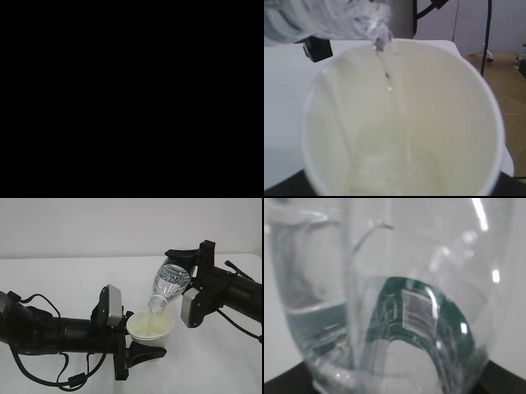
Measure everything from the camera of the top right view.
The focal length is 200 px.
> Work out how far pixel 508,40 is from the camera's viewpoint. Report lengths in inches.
~71 in
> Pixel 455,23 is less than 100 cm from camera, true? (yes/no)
No
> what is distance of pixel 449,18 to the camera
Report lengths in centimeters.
~147 cm
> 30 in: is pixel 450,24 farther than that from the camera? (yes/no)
Yes
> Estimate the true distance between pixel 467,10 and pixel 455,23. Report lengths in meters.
~0.12 m
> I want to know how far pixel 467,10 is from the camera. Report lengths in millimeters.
~1469 mm
